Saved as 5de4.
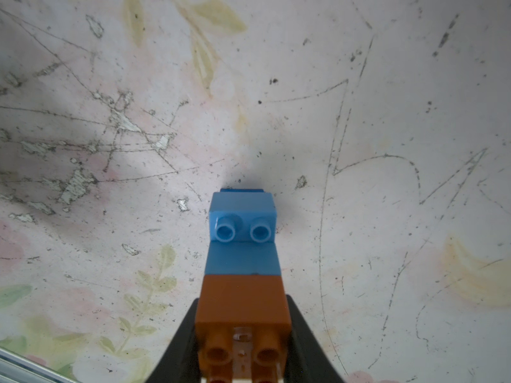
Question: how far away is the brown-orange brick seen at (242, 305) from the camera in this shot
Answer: 3.0 inches

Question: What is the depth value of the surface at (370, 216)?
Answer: 6.8 inches

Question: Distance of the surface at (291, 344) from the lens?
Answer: 2.9 inches

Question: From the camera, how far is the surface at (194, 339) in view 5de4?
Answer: 2.8 inches

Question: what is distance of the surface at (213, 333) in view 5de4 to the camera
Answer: 2.8 inches

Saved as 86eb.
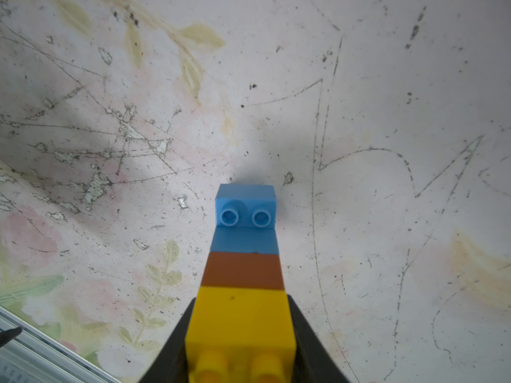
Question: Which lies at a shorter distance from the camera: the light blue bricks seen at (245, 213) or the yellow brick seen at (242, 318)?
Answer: the yellow brick

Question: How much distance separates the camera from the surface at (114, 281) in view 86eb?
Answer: 8.4 inches

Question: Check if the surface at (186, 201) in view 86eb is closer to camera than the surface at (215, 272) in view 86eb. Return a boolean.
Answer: false

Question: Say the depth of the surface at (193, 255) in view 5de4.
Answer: 7.0 inches

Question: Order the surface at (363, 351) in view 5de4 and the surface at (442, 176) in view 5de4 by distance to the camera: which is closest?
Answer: the surface at (442, 176) in view 5de4

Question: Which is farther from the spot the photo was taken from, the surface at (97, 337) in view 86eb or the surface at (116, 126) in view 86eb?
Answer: the surface at (97, 337) in view 86eb

